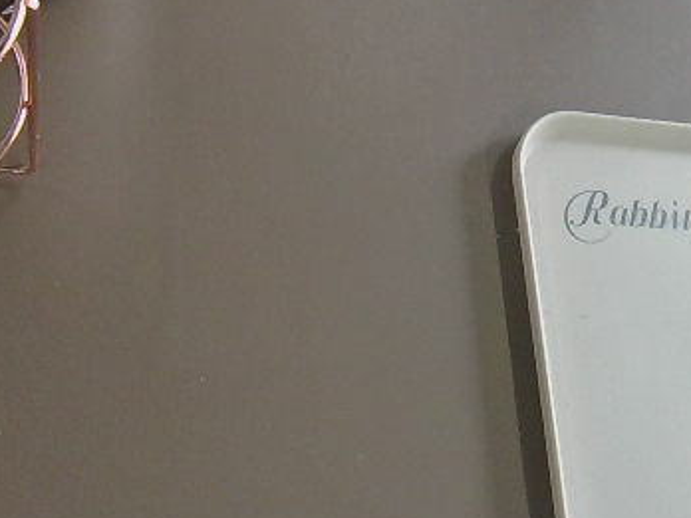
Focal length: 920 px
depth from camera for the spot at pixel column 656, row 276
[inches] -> about 17.2 in
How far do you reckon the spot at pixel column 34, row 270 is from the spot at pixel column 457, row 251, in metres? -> about 0.177 m
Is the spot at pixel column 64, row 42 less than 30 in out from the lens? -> yes
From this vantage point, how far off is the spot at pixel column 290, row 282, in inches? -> about 14.9 in
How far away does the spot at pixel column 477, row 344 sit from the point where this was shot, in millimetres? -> about 397 mm
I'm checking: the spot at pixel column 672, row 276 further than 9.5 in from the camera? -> yes
